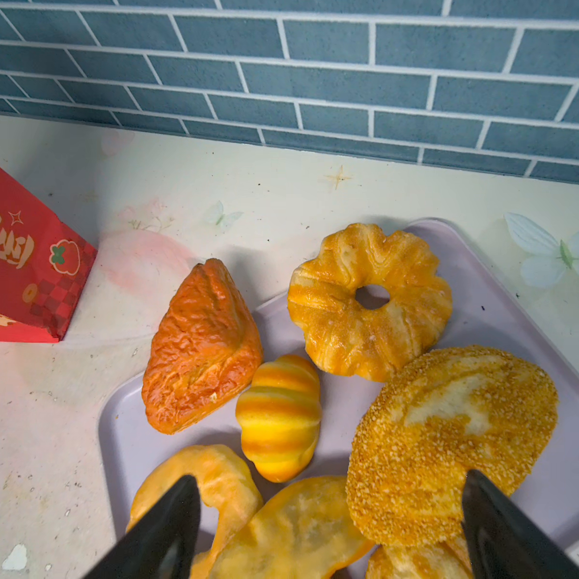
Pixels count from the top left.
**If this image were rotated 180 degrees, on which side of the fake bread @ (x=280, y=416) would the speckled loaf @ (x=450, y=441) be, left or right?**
left

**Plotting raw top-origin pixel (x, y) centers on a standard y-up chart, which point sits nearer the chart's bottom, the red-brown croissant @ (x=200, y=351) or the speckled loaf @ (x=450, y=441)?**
the red-brown croissant

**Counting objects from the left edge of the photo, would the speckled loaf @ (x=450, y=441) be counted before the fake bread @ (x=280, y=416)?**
no

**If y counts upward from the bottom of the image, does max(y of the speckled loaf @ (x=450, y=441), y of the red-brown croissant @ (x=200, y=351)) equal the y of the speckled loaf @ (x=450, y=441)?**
no

